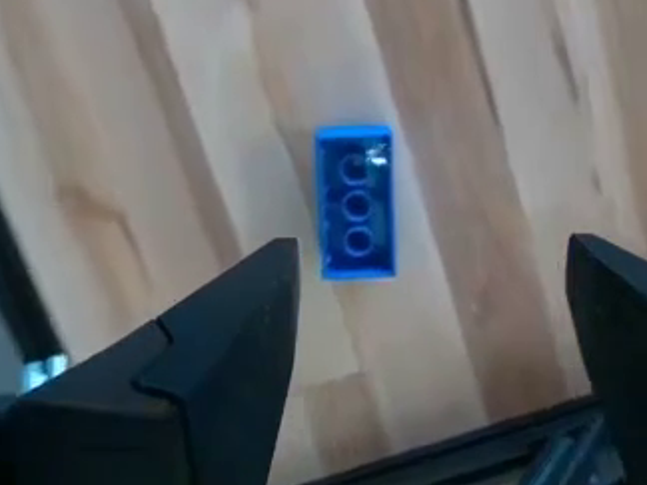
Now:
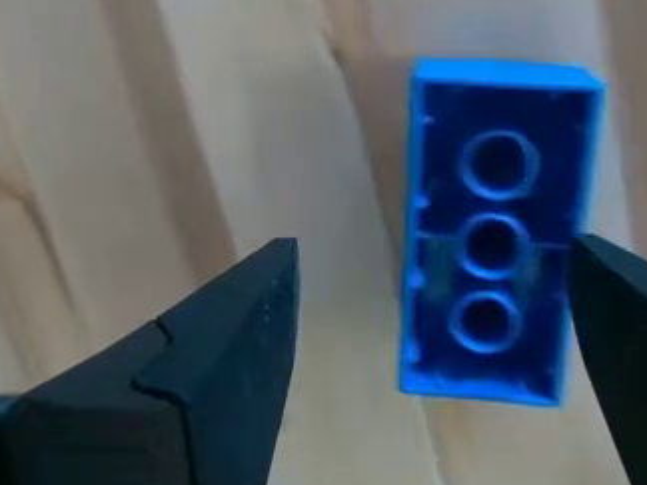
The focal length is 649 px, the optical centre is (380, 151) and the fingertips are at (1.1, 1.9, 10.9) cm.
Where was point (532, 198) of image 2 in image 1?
[371, 182]
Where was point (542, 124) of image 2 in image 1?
[371, 150]
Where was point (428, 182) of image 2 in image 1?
[327, 181]
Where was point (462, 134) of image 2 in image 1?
[338, 158]
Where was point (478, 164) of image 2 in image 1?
[346, 170]
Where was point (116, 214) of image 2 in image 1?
[170, 222]
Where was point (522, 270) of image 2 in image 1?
[372, 215]
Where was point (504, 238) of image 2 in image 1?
[362, 201]
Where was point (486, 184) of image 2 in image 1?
[351, 178]
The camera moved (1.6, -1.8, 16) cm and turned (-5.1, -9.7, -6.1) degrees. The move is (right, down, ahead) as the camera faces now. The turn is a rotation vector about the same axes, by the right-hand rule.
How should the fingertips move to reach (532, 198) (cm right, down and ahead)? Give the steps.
In image 1: (371, 182)
Lens distortion: small
With the camera's turn undone = (371, 182) rotated by (5.1, 9.7, 6.1) degrees = (481, 129)
Parallax in y = 129 - 198 = -69 px
Pixels from centre = 129 - 151 = -22 px
Depth = (focal length * move down - pixels from centre * move ahead) / parallax = (649 * (-1.8) - (-22) * 16) / (-69) = (-1168.2 - (-352)) / (-69) = -816.2 / (-69) = 11.8 cm
Right of the camera = (x - centre x) * depth / focal length = (532 - 380) * 11.8 / 649 = 2.8 cm
Down from the camera = (y - centre y) * depth / focal length = (198 - 151) * 11.8 / 649 = 0.9 cm
From the fingertips = (right, down, depth) - fingertips = (2.8, 0.9, 11.8) - (1.1, 1.9, 10.9) = (1.7, -1.0, 0.9) cm
Would closing now pinch that exact spot? maybe
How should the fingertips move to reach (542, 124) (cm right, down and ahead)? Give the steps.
In image 1: (371, 150)
Lens distortion: small
With the camera's turn undone = (371, 150) rotated by (5.1, 9.7, 6.1) degrees = (485, 97)
Parallax in x = 485 - 542 = -57 px
Pixels from centre = 485 - 380 = 105 px
Depth = (focal length * move right - pixels from centre * move ahead) / parallax = (649 * 1.6 - 105 * 16) / (-57) = (1038.4 - 1680) / (-57) = -641.6 / (-57) = 11.3 cm
Right of the camera = (x - centre x) * depth / focal length = (542 - 380) * 11.3 / 649 = 2.8 cm
Down from the camera = (y - centre y) * depth / focal length = (124 - 151) * 11.3 / 649 = -0.5 cm
From the fingertips = (right, down, depth) - fingertips = (2.8, -0.5, 11.3) - (1.1, 1.9, 10.9) = (1.7, -2.4, 0.4) cm
Would closing now pinch that exact spot? no
